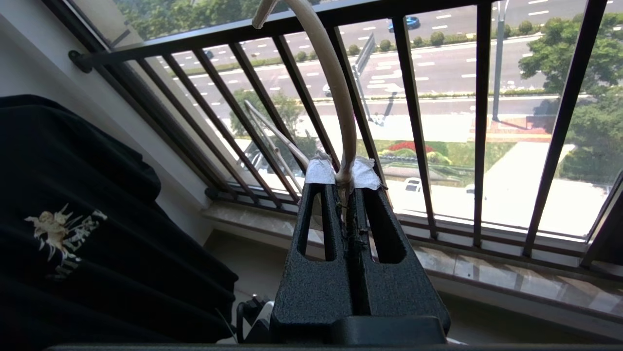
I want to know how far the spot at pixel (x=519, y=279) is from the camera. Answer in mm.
897 mm.
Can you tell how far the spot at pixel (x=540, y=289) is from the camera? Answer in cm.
86.5 cm.
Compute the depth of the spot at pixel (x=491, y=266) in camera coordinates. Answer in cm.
94.8 cm.
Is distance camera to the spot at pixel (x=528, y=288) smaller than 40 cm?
No.
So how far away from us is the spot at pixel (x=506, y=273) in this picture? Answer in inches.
36.1 in.
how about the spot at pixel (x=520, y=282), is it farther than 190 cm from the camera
No.
